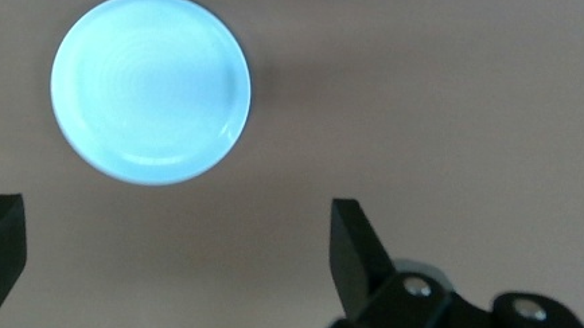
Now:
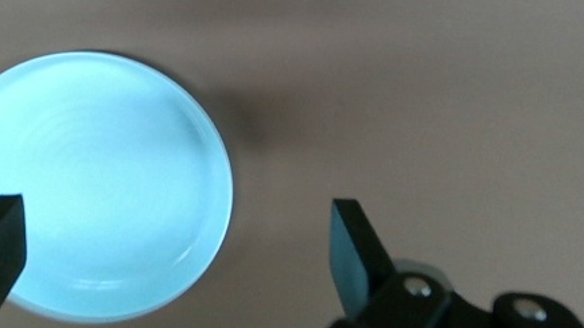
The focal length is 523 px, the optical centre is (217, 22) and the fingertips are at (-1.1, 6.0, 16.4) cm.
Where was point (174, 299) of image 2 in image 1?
[198, 174]
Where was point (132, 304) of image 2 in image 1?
[170, 174]
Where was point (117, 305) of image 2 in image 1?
[161, 175]
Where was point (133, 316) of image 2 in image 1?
[170, 182]
